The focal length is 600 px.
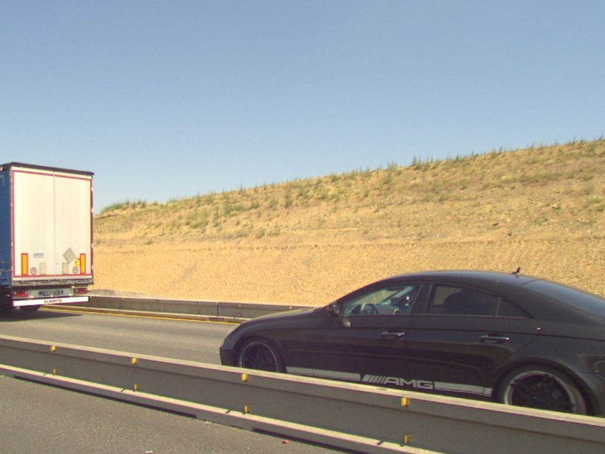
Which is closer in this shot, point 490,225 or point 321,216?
point 490,225

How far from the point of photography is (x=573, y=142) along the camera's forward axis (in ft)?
174

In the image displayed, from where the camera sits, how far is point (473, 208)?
48.6 metres

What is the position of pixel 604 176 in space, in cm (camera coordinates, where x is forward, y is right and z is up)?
(4644, 2143, 345)

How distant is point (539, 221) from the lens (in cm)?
3961

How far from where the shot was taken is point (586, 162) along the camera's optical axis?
49269mm

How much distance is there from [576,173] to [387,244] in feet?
52.9

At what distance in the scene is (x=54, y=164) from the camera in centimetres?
1472

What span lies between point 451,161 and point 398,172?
4775 millimetres

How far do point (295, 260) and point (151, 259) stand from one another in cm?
1671

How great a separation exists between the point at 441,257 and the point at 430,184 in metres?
16.4

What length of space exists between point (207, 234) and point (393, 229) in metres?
23.7

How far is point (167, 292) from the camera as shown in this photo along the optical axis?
1861 inches

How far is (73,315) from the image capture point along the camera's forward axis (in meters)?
17.2

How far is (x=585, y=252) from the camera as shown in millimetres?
34890

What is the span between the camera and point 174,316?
15575 millimetres

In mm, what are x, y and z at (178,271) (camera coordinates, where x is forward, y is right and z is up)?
(50333, -10721, -3754)

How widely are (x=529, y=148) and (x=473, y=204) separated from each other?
909cm

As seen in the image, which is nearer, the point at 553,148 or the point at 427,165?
the point at 553,148

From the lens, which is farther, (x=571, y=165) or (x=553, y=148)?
(x=553, y=148)

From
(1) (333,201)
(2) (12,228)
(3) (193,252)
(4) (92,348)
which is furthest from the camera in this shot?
(1) (333,201)

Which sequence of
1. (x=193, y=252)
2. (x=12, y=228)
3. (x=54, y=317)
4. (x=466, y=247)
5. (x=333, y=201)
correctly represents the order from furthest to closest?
(x=333, y=201), (x=193, y=252), (x=466, y=247), (x=54, y=317), (x=12, y=228)

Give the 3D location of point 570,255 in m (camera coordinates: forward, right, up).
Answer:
(35.31, 14.61, -1.57)
